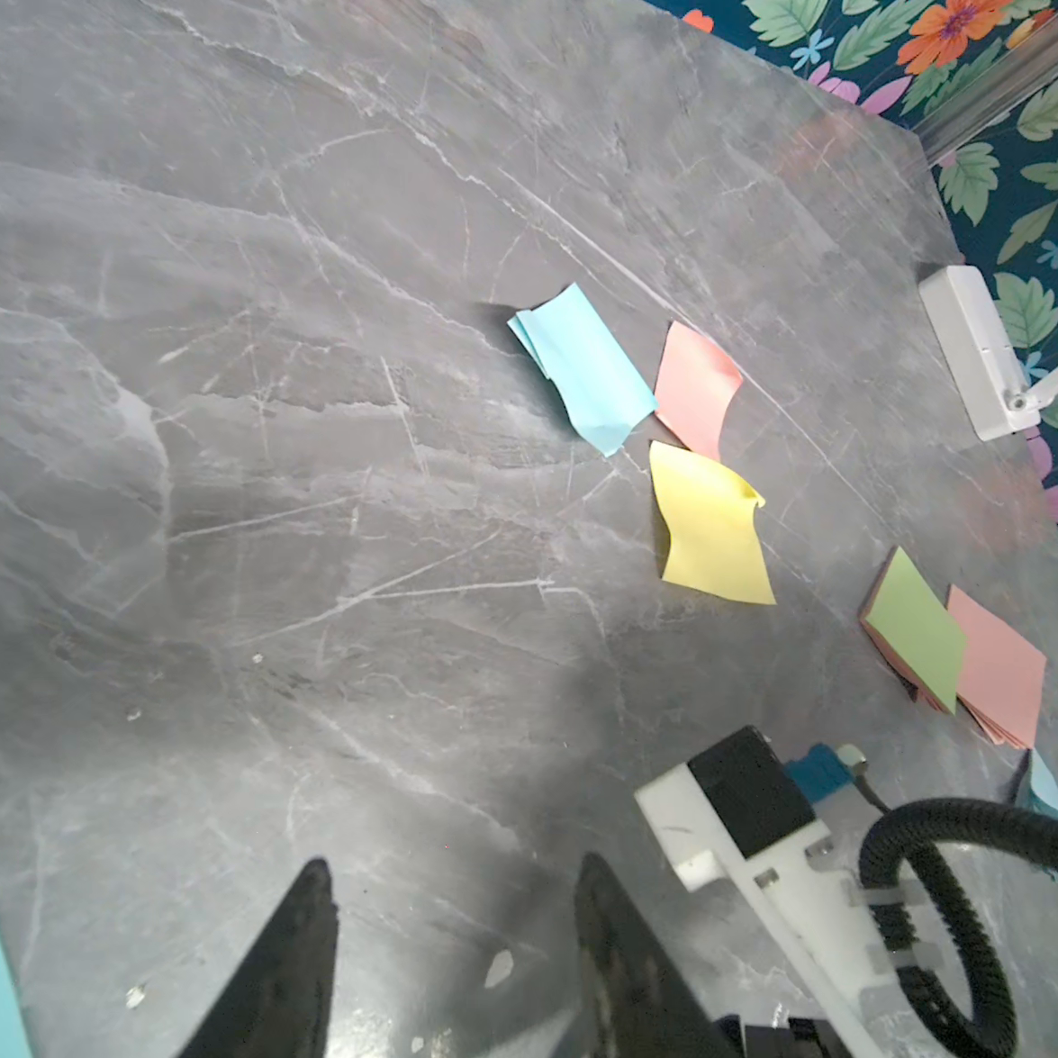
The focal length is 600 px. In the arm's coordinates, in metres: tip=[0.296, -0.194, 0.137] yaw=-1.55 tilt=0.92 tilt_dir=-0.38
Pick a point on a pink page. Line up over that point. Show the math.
Pink page: pixel (701, 380)
Where the gripper would land: (294, 833)
Gap right in the image ≈ 0.211 m
Gap up in the image ≈ 0.221 m
Image right, in the arm's axes = (cos(yaw), sin(yaw)) = (cos(-1.55), sin(-1.55)) = (0.021, -1.000)
Image up, in the arm's axes = (-sin(yaw), cos(yaw)) = (1.000, 0.021)
Move = gap right * image right + gap up * image up = 0.211 * (0.021, -1.000) + 0.221 * (1.000, 0.021) = (0.225, -0.206) m
Goal = tip + move = (0.296, -0.194) + (0.225, -0.206) = (0.521, -0.400) m
Distance to move = sqrt(0.225^2 + (-0.206)^2) = 0.305 m
Already lined up (within 0.02 m)? 0.305 >= 0.02, so no
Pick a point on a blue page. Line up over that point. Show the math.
Blue page: pixel (569, 343)
Where the gripper would land: (294, 833)
Gap right in the image ≈ 0.115 m
Gap up in the image ≈ 0.213 m
Image right, in the arm's axes = (cos(yaw), sin(yaw)) = (cos(-1.55), sin(-1.55)) = (0.021, -1.000)
Image up, in the arm's axes = (-sin(yaw), cos(yaw)) = (1.000, 0.021)
Move = gap right * image right + gap up * image up = 0.115 * (0.021, -1.000) + 0.213 * (1.000, 0.021) = (0.215, -0.111) m
Goal = tip + move = (0.296, -0.194) + (0.215, -0.111) = (0.511, -0.305) m
Distance to move = sqrt(0.215^2 + (-0.111)^2) = 0.242 m
Already lined up (within 0.02 m)? 0.242 >= 0.02, so no
